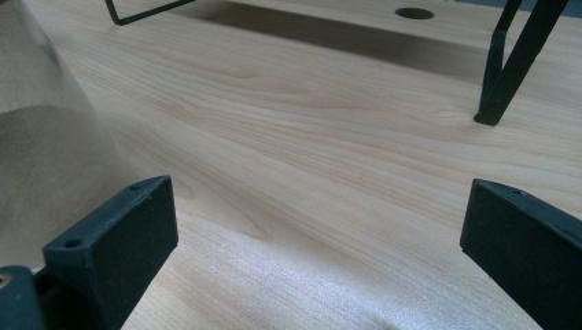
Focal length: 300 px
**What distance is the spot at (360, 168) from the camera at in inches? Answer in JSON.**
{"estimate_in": 6.6}

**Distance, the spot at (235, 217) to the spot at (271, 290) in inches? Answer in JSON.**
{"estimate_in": 1.6}

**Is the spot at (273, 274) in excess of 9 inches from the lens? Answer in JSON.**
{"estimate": false}

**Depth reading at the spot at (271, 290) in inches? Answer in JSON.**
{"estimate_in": 4.7}

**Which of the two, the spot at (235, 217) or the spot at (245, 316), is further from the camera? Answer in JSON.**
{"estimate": "spot at (235, 217)"}

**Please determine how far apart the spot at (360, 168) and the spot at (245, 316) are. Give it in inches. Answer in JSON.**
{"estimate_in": 3.8}

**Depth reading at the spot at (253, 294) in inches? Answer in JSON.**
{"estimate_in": 4.6}

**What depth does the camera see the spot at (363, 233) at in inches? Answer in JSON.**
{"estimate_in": 5.4}

